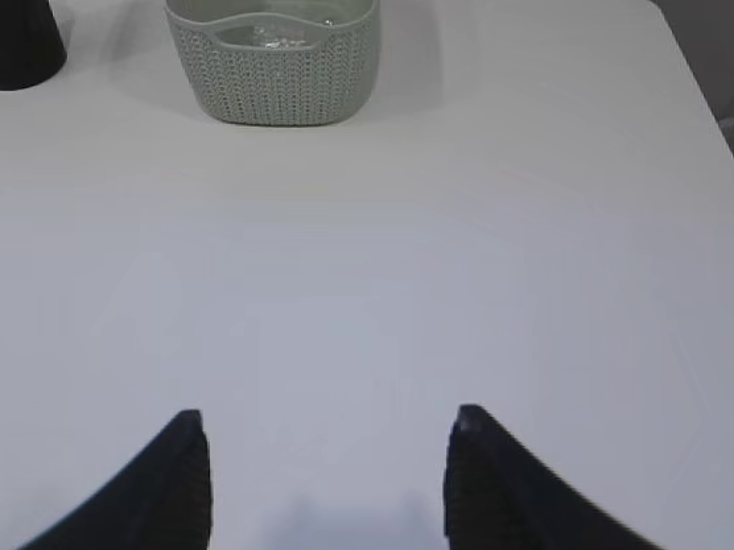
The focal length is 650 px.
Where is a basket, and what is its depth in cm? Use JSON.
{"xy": [266, 61], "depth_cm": 45.1}
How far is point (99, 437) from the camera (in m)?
0.352
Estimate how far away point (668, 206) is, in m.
0.458
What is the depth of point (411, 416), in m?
0.360
